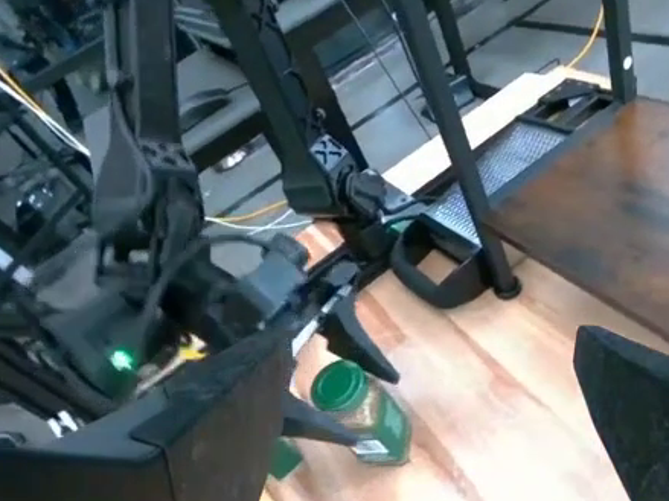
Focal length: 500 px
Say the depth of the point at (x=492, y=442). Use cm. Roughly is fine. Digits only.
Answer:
40
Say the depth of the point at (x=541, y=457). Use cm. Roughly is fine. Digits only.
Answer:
37
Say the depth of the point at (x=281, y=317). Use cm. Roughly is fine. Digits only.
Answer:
36
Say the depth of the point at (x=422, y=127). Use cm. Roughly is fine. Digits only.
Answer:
253
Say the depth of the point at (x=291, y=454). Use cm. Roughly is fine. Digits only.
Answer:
47
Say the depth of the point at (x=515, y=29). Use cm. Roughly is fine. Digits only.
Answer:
279
